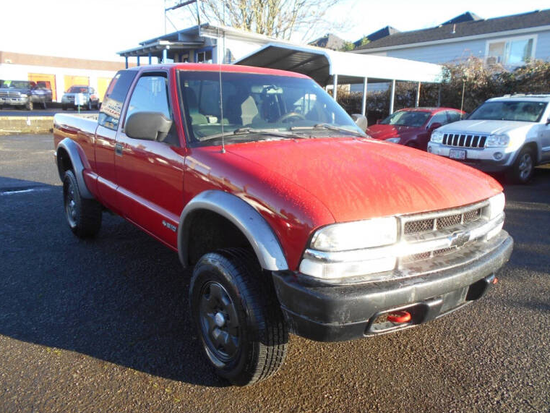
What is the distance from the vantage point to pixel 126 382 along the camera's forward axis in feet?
8.39

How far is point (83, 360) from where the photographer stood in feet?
9.04

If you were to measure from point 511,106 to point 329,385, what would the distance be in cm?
885

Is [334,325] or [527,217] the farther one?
[527,217]

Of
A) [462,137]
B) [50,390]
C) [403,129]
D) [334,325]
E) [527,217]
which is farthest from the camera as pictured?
[403,129]

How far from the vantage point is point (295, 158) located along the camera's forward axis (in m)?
2.64

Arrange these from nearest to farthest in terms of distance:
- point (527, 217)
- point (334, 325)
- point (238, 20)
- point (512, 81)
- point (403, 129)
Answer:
point (334, 325)
point (527, 217)
point (403, 129)
point (512, 81)
point (238, 20)

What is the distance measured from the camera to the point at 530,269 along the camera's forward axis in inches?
169

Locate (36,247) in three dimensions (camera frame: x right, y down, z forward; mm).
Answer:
(-2651, 450, 4741)

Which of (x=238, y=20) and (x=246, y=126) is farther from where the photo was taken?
(x=238, y=20)

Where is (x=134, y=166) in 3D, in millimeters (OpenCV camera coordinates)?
(-1174, -331, 3568)

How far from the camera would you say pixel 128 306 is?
3.49m

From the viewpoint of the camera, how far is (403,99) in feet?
61.7

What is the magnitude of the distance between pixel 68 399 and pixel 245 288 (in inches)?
47.5

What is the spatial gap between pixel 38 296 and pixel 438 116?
32.8 feet

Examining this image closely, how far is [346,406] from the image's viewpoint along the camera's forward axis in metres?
2.41

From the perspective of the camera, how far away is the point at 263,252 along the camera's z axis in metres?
2.16

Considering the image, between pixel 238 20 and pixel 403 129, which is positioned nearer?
pixel 403 129

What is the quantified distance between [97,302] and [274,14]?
26008 mm

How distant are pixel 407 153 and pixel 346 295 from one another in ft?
4.73

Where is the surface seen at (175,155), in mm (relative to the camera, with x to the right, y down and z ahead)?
(-702, -361, 3019)

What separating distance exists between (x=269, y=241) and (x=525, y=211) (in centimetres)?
568

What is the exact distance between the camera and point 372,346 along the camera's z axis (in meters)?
3.03
